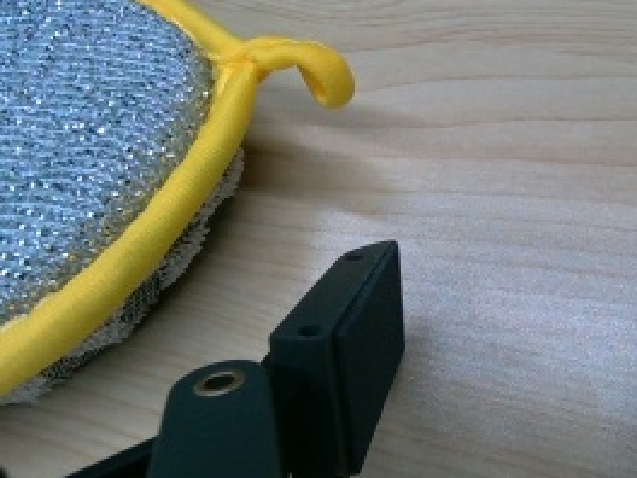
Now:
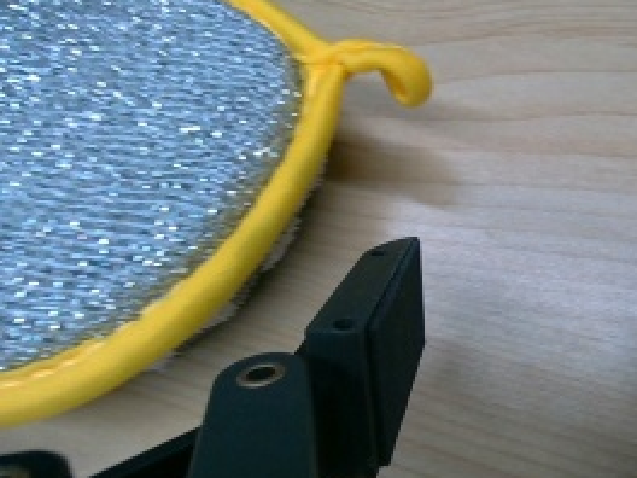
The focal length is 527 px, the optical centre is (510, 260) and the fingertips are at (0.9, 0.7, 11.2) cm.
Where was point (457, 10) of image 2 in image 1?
[392, 18]
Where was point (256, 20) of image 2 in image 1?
[163, 16]
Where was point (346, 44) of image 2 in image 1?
[259, 41]
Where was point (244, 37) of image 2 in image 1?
[147, 32]
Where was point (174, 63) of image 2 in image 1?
[64, 59]
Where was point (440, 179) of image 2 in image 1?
[368, 187]
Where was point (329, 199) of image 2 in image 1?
[244, 208]
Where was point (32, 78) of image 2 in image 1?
out of view
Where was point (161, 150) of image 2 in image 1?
[38, 150]
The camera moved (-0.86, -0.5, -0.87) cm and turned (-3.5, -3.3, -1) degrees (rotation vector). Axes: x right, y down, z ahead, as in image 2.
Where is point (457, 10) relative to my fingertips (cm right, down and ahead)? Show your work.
In image 1: (392, 18)
Lens distortion: small
With the camera's turn undone = (392, 18) rotated by (3.5, 3.3, 1) degrees = (425, -21)
Parallax in x = 425 − 457 = -32 px
Pixels from centre = 425 − 510 = -85 px
Depth = (focal length × move right − pixels from centre × move ahead) ÷ parallax = (527 × (-0.86) − (-85) × (-0.87)) ÷ (-32) = (-453.22 − 73.95) ÷ (-32) = -527.17 ÷ (-32) = 16.5 cm
Right of the camera = (x − centre x) × depth ÷ focal length = (457 − 510) × 16.5 ÷ 527 = -1.7 cm
Down from the camera = (y − centre y) × depth ÷ focal length = (10 − 260) × 16.5 ÷ 527 = -7.8 cm
From the fingertips = (right, down, depth) − fingertips = (-1.7, -7.8, 16.5) − (0.9, 0.7, 11.2) = (-2.6, -8.5, 5.3) cm
Is that point where the fingertips would close? no
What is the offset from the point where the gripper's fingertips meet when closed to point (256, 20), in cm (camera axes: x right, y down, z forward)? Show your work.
In image 1: (163, 16)
Lens distortion: small
With the camera's turn undone = (163, 16) rotated by (3.5, 3.3, 1) degrees = (200, -21)
Parallax in x = 200 − 256 = -56 px
Pixels from centre = 200 − 510 = -310 px
Depth = (focal length × move right − pixels from centre × move ahead) ÷ parallax = (527 × (-0.86) − (-310) × (-0.87)) ÷ (-56) = (-453.22 − 269.7) ÷ (-56) = -722.92 ÷ (-56) = 12.9 cm
Right of the camera = (x − centre x) × depth ÷ focal length = (256 − 510) × 12.9 ÷ 527 = -6.2 cm
Down from the camera = (y − centre y) × depth ÷ focal length = (20 − 260) × 12.9 ÷ 527 = -5.9 cm
From the fingertips = (right, down, depth) − fingertips = (-6.2, -5.9, 12.9) − (0.9, 0.7, 11.2) = (-7.1, -6.6, 1.7) cm
Is that point where the fingertips would close? no
